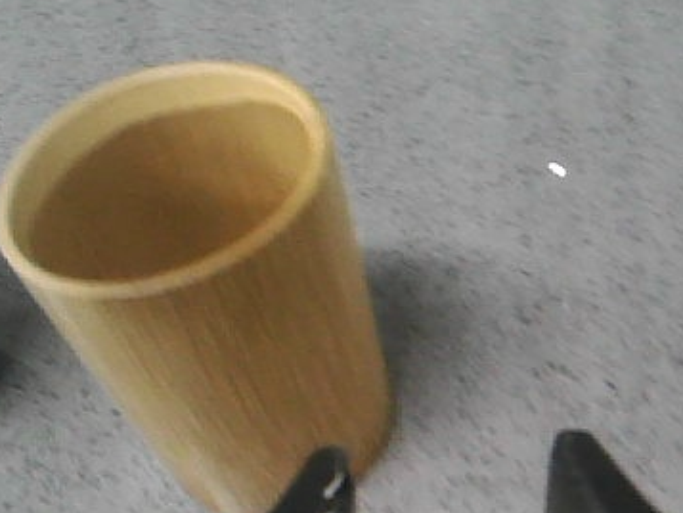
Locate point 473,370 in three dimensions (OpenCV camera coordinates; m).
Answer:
(0.047, 0.041, 0.332)

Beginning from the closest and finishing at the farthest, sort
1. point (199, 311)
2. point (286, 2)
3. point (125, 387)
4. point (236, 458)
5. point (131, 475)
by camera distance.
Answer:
point (199, 311)
point (125, 387)
point (236, 458)
point (131, 475)
point (286, 2)

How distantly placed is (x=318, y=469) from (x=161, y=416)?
155 mm

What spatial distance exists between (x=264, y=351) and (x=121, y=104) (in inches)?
3.10

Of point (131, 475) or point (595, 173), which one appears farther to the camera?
point (595, 173)

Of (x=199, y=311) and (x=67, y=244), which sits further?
(x=67, y=244)

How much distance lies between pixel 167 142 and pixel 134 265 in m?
0.040

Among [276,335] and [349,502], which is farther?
[276,335]

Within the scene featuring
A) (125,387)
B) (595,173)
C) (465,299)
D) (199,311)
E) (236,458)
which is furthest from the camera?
(595,173)

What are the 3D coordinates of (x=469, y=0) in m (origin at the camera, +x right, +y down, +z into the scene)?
(0.064, -0.128, 0.470)

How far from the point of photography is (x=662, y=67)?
1.363 ft

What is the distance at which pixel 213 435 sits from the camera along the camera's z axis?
0.258 metres

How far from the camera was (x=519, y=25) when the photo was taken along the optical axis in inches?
17.78

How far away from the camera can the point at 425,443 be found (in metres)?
0.317

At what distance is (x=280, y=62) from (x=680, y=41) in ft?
0.622

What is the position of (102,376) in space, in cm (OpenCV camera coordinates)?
(-6.0, 3.0, 24.8)

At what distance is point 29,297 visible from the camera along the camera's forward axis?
39.0 cm

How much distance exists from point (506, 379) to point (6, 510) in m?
0.173

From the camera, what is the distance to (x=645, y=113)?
399mm

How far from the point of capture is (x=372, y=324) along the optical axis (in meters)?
0.281

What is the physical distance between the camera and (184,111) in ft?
0.863

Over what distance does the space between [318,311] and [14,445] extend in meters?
0.162

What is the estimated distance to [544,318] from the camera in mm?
341
